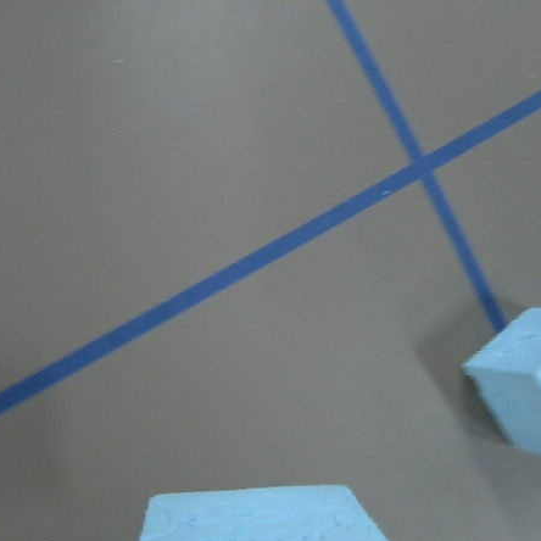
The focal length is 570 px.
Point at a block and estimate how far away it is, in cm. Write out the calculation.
Position in the image: (307, 535)
Endpoints: (141, 534), (381, 534)
Size in the image = 381 − 141 = 240 px
True size ≈ 5.6 cm
Depth = focal length × true size / size in the image = 570 × 5.6 / 240 = 13.3 cm
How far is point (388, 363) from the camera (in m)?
0.328
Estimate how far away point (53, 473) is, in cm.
28.6
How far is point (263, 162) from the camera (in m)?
0.317
